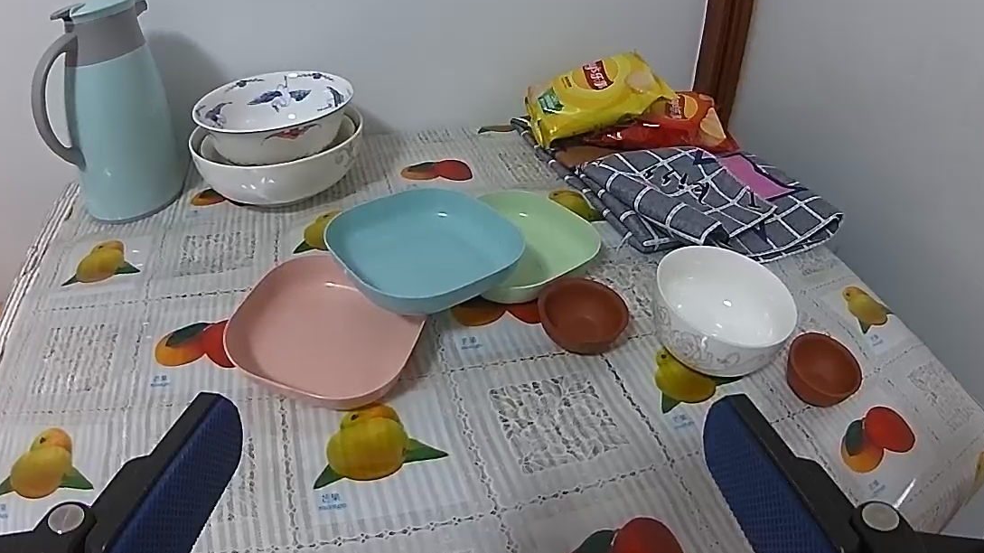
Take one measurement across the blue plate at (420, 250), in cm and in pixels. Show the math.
Physical size: about 13.5 cm
Edges: (349, 278), (502, 217)
Apparent size = sqrt((502 - 349)^2 + (278 - 217)^2) = 165 px
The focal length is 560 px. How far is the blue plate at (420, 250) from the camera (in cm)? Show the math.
Depth = focal length * physical size / apparent size = 560 * 13.5 / 165 = 45.8 cm
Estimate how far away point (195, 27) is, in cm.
57.6
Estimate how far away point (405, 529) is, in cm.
29.3
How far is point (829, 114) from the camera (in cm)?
64.9
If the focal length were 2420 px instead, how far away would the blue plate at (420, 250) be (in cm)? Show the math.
Depth = focal length * physical size / apparent size = 2420 * 13.5 / 165 = 198.0 cm
